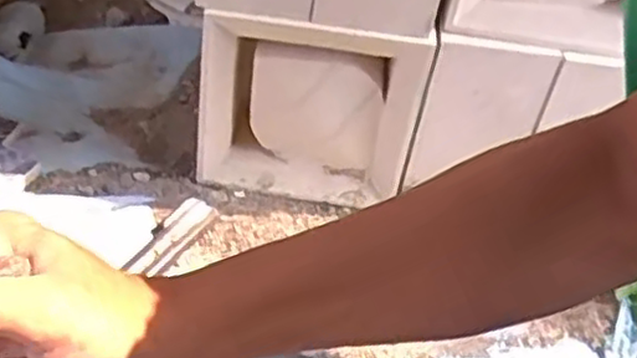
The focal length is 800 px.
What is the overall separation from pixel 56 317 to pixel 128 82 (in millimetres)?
708

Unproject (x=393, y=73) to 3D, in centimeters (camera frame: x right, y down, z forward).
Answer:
(6.5, -9.4, 73.6)

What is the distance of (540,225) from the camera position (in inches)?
14.17

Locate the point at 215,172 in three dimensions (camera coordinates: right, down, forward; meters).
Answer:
(-0.105, -0.007, 0.804)

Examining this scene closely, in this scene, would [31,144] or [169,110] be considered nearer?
[31,144]

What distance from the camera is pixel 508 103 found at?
0.744 m

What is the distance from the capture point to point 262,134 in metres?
0.793

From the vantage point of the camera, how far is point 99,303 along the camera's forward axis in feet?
0.946

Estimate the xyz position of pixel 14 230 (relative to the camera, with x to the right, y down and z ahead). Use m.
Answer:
(-0.115, 0.020, 0.295)

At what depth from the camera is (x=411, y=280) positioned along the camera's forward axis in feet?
1.157

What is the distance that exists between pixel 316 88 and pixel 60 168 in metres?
0.274

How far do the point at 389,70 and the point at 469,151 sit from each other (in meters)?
0.111

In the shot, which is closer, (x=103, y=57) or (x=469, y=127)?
(x=469, y=127)

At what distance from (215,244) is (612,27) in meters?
0.395

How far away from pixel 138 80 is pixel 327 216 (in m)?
0.306

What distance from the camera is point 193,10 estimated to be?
103.0 cm

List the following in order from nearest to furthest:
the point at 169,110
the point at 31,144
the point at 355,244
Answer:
the point at 355,244
the point at 31,144
the point at 169,110

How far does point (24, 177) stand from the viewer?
2.480ft

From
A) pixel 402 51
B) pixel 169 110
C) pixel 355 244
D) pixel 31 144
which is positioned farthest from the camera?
pixel 169 110

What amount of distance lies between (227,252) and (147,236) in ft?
0.271

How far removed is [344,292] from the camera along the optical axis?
0.346m

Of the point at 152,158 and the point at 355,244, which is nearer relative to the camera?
the point at 355,244

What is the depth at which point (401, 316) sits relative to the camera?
36.2 centimetres
